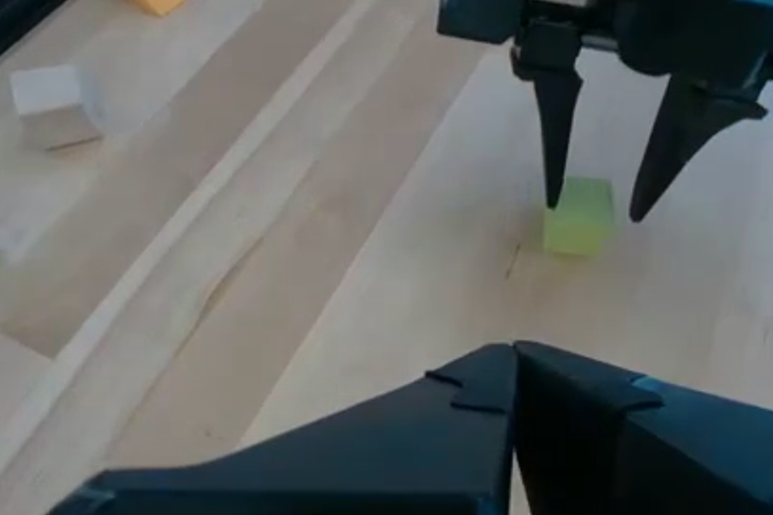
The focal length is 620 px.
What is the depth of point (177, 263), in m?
0.313
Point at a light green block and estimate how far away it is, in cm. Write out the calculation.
Location: (580, 221)
Edges: (579, 177), (579, 255)
Size in pixels = 255 - 177 = 78 px
Actual size ≈ 4.4 cm
Distance from the camera = focal length · actual size / size in pixels = 620 · 4.4 / 78 = 35.0 cm
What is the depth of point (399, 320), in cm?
31.4
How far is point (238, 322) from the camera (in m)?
0.303
